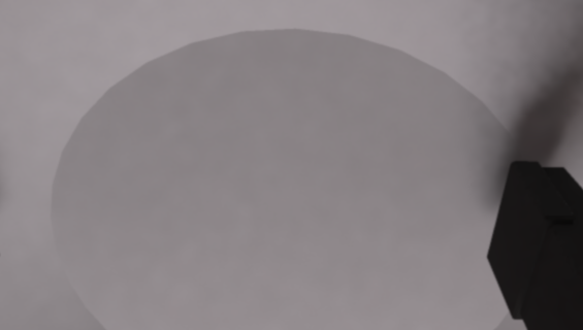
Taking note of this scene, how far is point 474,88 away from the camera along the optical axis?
4.03 inches

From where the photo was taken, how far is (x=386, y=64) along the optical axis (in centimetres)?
10.1

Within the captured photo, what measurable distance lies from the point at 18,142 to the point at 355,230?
7.0 cm

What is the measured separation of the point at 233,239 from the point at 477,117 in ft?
0.187

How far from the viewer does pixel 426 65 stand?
0.331 ft

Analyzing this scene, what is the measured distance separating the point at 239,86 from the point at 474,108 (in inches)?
1.70

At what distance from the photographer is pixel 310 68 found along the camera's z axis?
4.03 inches

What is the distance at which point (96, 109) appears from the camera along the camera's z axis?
0.109 meters

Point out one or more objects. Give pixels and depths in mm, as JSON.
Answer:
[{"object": "plate", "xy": [285, 156], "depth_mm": 113}]

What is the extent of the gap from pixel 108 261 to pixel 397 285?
0.067 metres

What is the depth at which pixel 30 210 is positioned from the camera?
4.77 inches

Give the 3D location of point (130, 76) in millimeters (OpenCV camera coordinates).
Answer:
(-29, -16, 105)

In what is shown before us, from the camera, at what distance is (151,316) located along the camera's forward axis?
0.140 m

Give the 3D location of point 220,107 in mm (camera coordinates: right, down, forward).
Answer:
(-13, -11, 107)

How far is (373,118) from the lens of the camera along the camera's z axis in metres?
0.107
